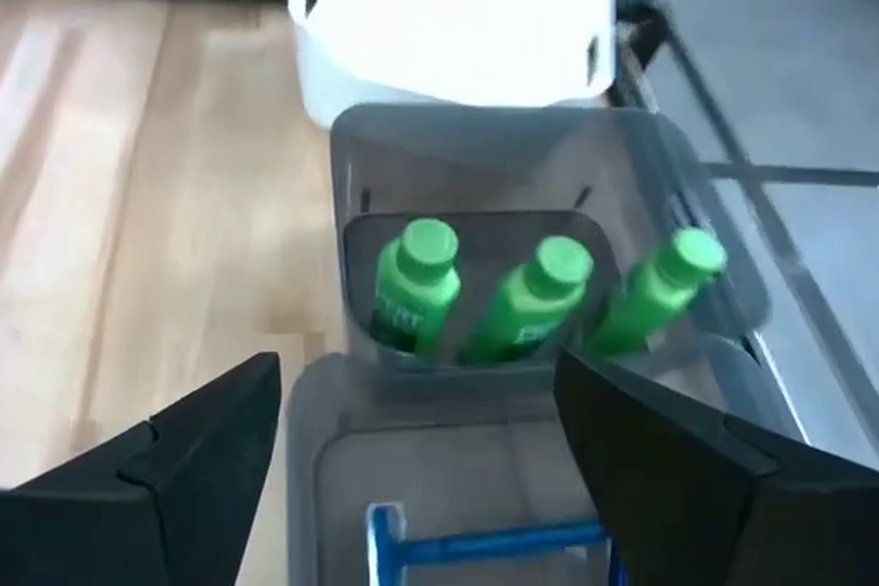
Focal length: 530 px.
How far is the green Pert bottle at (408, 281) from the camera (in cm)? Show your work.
Actual size ≈ 3.4 cm
Edge pixels: (378, 271), (455, 297)
Size in pixels = √((455 − 378)² + (297 − 271)²) = 81 px
Distance = focal length × actual size / size in pixels = 530 × 3.4 / 81 = 22.2 cm
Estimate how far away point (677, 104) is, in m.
1.808
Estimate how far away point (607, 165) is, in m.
0.324
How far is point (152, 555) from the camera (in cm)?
5.7
